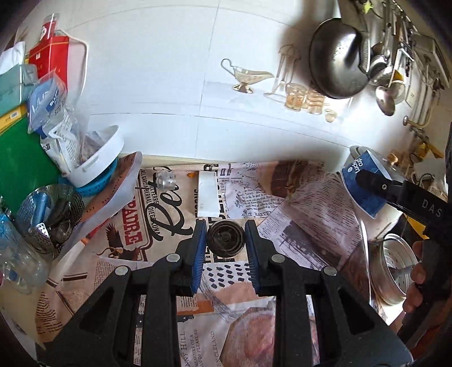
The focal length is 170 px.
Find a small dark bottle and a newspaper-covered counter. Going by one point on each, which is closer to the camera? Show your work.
Small dark bottle: at (225, 238), depth ≈ 12.3 cm
Newspaper-covered counter: at (282, 197), depth ≈ 48.1 cm
Comparison: 12.3 < 48.1
Closer to the camera: small dark bottle
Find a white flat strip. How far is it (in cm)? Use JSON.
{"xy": [208, 194], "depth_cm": 41.5}
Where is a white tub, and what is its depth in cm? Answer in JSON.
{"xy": [99, 158], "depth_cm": 28.2}
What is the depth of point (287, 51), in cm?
31.2
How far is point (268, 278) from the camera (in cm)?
6.6
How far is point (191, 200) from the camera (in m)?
0.414
